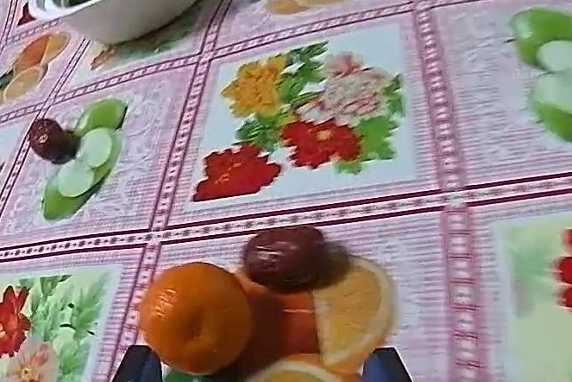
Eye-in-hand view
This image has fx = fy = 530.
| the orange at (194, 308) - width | 0.03 m |
